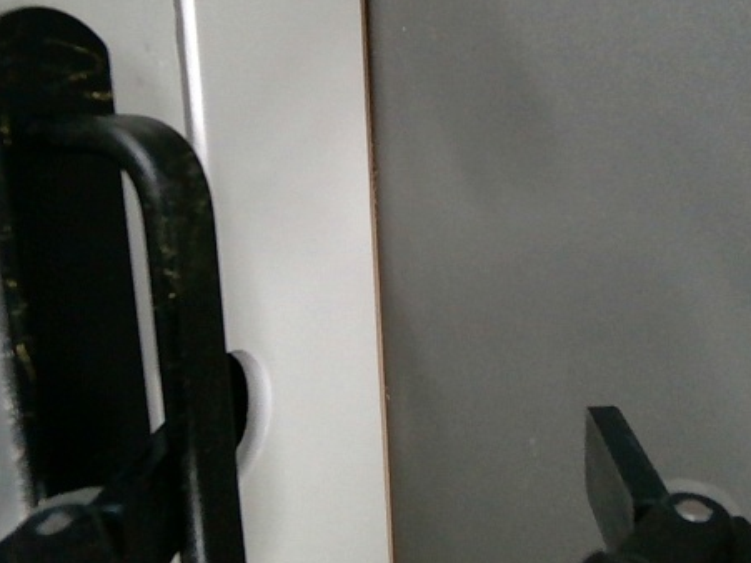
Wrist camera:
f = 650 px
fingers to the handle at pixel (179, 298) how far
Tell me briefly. Measured at the fingertips, my distance to the handle at pixel (179, 298) is 2.9in.
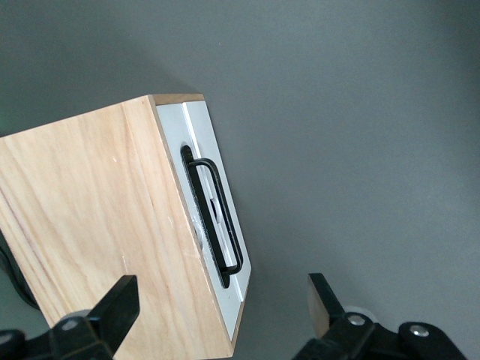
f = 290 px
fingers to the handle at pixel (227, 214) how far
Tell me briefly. Measured at the fingertips, my distance to the handle at pixel (227, 214) is 8.7in.
